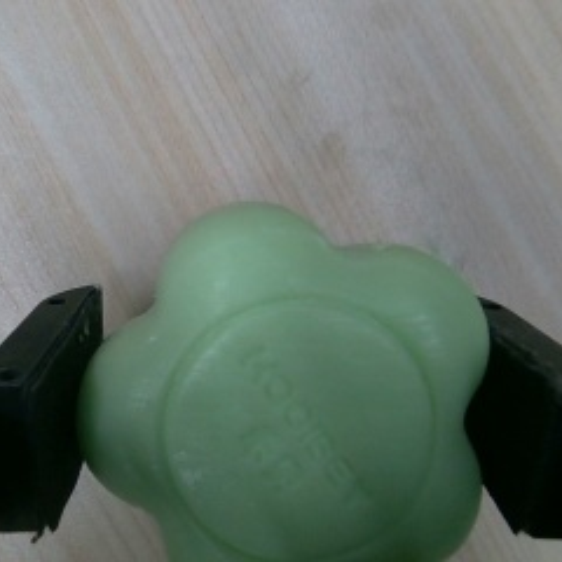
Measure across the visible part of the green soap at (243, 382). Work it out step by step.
Actual span ≈ 5.6 cm
Edge pixels: (85, 382), (476, 382)
Apparent span = 476 − 85 = 391 px
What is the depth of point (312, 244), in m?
0.07
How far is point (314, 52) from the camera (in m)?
0.11
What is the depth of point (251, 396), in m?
0.07
